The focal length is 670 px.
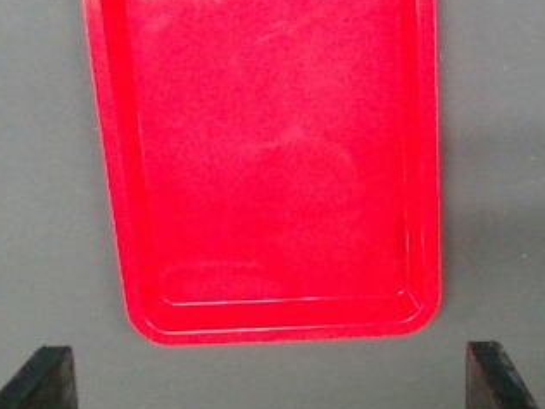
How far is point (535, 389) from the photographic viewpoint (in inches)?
24.11

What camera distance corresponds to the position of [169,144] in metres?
0.56

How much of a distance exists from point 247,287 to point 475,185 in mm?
215

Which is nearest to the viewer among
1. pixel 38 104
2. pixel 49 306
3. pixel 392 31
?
pixel 392 31

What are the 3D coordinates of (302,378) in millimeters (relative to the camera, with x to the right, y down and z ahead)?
(29, 157, 627)

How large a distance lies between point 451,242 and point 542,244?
0.08 m

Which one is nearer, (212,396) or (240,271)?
(240,271)

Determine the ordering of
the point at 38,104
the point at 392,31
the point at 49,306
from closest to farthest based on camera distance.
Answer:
the point at 392,31 < the point at 38,104 < the point at 49,306

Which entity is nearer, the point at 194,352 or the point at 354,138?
the point at 354,138

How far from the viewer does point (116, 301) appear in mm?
615

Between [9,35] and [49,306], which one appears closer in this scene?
[9,35]

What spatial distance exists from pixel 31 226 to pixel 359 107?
0.30 metres

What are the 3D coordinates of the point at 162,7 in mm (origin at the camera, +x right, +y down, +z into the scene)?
(-87, -156, 524)

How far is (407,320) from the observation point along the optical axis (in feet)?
1.88

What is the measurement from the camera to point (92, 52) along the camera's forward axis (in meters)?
0.52

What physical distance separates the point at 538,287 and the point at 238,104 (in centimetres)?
30.5

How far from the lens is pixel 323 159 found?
55.5cm

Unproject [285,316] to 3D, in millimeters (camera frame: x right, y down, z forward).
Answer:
(12, 96, 593)

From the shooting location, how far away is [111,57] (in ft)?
1.71

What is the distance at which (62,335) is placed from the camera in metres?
0.63

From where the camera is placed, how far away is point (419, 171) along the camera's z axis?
535 millimetres

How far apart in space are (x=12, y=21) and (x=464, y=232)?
16.24 inches

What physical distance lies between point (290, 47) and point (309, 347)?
0.884 feet
